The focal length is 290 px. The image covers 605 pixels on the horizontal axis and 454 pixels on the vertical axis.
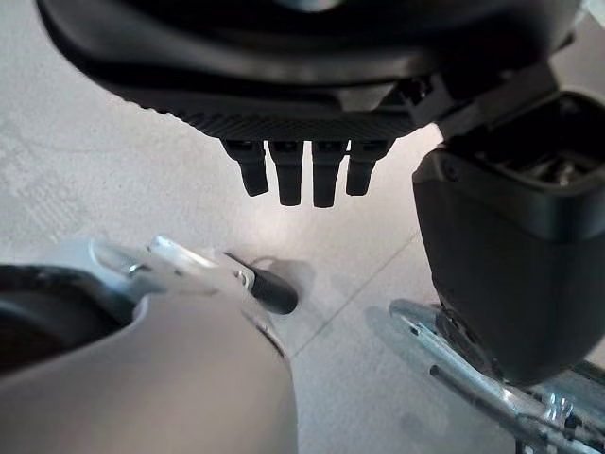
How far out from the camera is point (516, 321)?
2.54 inches

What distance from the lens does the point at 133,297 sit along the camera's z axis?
0.12m

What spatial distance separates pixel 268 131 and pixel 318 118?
18 millimetres

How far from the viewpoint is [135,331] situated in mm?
105

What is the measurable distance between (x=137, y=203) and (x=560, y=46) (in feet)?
2.17

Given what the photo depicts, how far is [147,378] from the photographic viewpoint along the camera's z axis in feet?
0.31

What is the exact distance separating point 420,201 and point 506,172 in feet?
0.09

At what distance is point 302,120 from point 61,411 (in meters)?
0.10

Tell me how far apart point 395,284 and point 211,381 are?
515 millimetres

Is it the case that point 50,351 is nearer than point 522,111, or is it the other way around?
point 522,111

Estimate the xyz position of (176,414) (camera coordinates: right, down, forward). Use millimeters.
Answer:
(-48, 59, 96)

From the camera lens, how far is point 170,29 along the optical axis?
4.4 cm

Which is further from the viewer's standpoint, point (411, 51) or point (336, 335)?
point (336, 335)

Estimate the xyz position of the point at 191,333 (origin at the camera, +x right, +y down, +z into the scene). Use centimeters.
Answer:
(-5.4, 4.1, 12.2)

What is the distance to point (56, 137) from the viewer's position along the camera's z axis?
1.895 ft

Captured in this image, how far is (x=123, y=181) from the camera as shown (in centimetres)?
57.6

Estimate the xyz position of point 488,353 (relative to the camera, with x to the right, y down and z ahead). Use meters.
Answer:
(0.047, 0.031, 0.078)

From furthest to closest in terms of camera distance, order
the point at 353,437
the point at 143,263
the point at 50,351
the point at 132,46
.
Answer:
the point at 353,437 > the point at 143,263 > the point at 50,351 > the point at 132,46

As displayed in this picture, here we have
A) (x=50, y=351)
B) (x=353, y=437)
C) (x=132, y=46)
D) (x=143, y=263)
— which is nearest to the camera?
(x=132, y=46)

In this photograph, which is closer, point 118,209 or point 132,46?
point 132,46

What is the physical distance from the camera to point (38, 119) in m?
0.58

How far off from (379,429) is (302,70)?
2.167ft

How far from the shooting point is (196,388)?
107 millimetres
